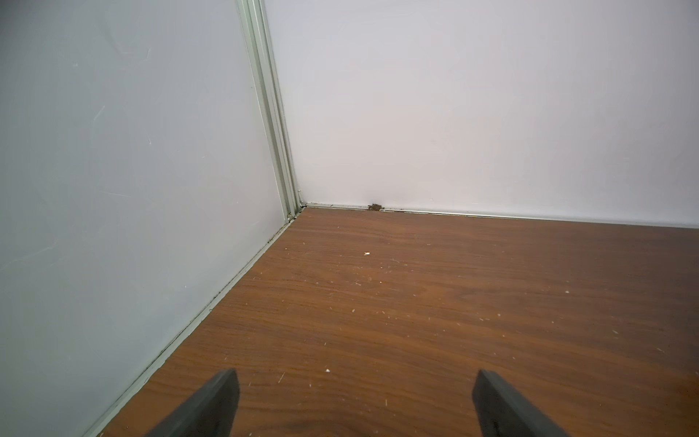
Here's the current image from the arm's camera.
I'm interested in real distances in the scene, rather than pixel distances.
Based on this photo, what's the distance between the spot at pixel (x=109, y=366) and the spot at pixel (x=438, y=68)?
539 mm
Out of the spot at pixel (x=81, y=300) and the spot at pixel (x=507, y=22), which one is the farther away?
The spot at pixel (x=507, y=22)
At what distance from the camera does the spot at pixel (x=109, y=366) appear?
245 mm
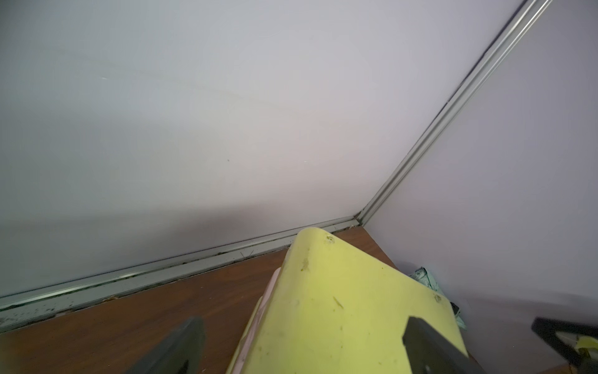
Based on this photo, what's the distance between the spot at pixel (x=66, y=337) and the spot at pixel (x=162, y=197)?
196 mm
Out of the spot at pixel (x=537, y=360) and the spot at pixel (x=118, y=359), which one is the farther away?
The spot at pixel (x=537, y=360)
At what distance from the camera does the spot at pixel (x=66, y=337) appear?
259 mm
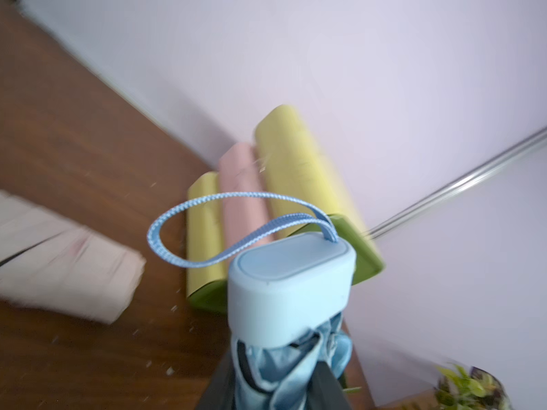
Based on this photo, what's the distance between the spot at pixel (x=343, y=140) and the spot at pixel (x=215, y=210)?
434 mm
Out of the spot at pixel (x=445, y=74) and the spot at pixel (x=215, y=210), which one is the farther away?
The spot at pixel (x=445, y=74)
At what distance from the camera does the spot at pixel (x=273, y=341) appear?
63 mm
